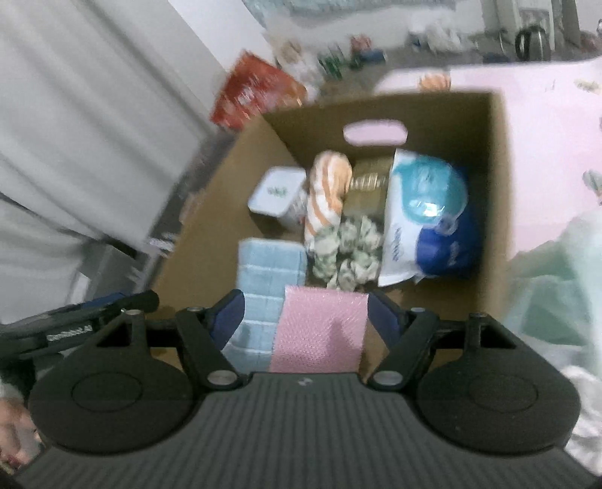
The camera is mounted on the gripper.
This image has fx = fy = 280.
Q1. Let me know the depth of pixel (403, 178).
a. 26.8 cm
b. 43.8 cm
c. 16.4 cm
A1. a. 26.8 cm

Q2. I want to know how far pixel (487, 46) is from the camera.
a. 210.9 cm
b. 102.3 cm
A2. b. 102.3 cm

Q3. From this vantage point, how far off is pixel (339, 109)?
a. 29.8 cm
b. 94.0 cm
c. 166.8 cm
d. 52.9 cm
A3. a. 29.8 cm

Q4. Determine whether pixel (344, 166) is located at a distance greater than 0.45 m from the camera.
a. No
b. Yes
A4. a. No

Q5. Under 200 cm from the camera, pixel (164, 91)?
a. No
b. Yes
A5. b. Yes

